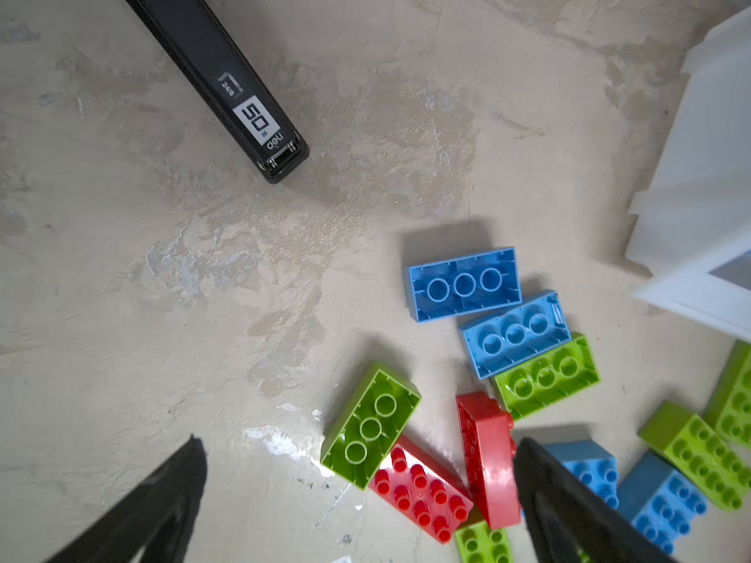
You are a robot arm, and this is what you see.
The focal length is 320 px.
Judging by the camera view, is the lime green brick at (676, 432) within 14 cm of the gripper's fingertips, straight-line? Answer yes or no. No.
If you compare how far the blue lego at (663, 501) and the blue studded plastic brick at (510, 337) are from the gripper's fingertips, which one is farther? The blue lego.
